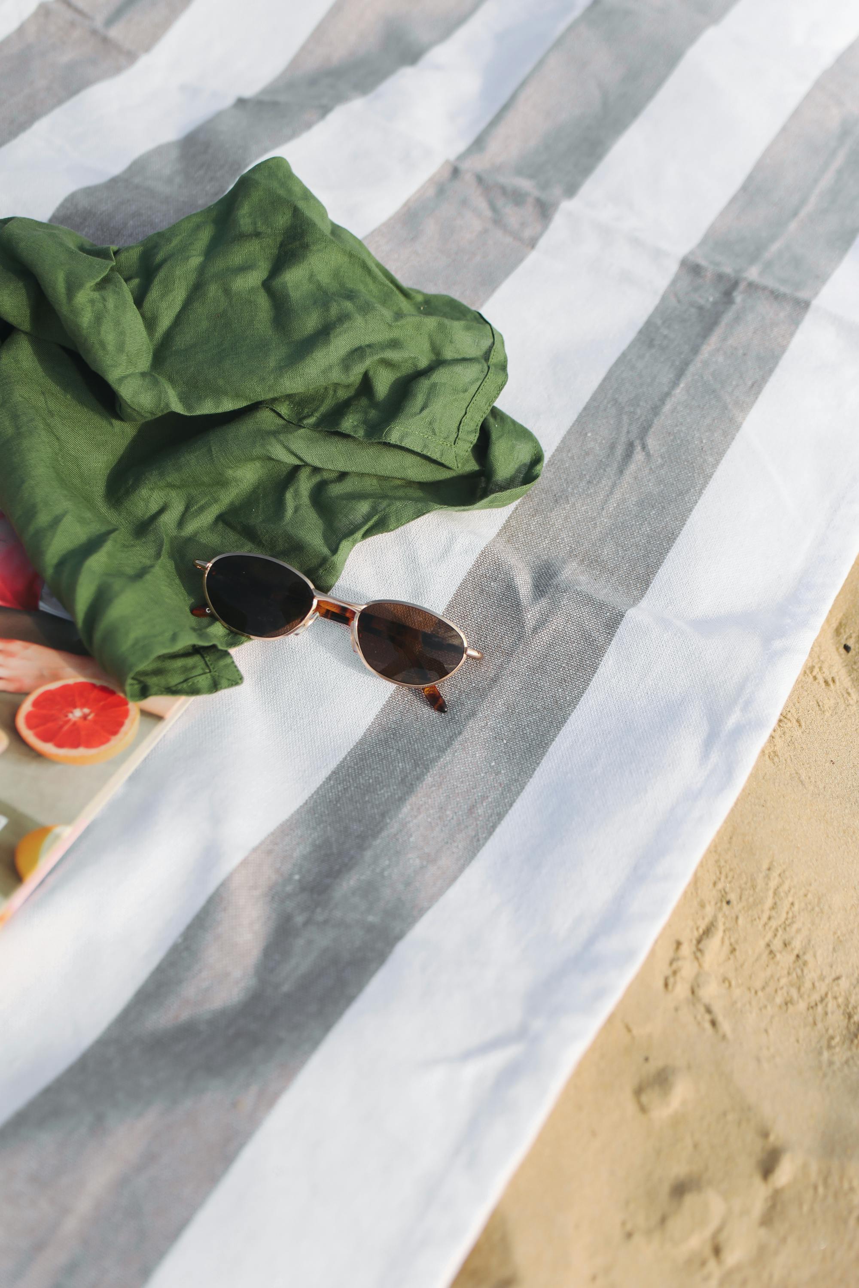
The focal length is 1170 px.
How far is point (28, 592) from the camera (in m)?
0.54
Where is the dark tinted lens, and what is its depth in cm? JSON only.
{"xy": [258, 595], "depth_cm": 53.2}
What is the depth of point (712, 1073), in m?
0.52
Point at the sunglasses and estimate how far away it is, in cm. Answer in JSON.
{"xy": [371, 624], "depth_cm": 54.5}
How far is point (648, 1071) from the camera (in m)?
0.52
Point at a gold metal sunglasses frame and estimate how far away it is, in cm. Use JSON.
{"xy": [345, 620], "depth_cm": 54.5}
